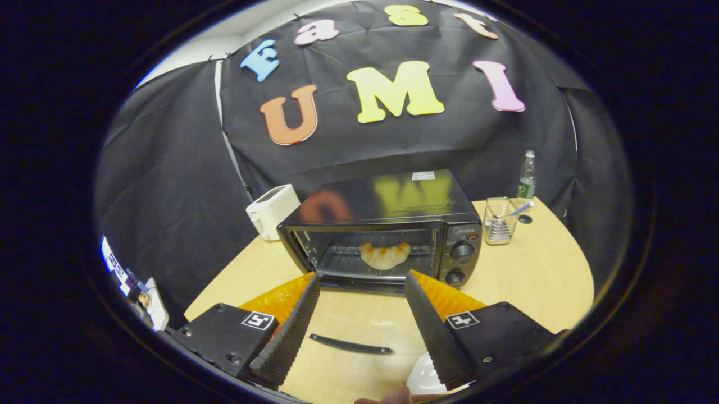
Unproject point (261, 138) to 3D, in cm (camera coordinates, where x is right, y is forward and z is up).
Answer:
(-46.6, 71.1, 36.8)

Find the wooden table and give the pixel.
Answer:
(539, 275)

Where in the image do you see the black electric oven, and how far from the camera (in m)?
[392,209], 0.261 m

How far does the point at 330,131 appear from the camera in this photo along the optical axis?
2.284 feet

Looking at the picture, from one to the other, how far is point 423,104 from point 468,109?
0.193 metres

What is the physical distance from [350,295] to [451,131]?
722 mm

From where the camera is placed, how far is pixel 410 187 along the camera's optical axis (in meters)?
0.332

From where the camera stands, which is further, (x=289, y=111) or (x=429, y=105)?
(x=289, y=111)

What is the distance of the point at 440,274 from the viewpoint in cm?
25.2

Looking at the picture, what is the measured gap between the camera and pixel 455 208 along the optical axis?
23.0cm

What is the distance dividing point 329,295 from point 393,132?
0.668 m

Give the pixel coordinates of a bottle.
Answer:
(526, 173)

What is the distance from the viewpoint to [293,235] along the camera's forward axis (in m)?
0.288

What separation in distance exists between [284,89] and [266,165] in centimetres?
43.3

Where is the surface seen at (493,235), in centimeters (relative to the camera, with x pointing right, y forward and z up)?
(33.9, 35.7, -8.4)

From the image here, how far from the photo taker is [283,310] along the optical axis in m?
0.082

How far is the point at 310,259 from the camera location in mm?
318

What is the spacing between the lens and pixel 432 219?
216mm

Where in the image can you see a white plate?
(422, 377)

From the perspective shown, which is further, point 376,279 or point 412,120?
point 412,120

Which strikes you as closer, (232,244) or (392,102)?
(392,102)

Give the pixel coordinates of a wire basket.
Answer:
[499,220]

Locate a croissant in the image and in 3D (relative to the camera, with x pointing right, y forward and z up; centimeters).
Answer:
(385,253), at (5.1, 33.4, -10.5)
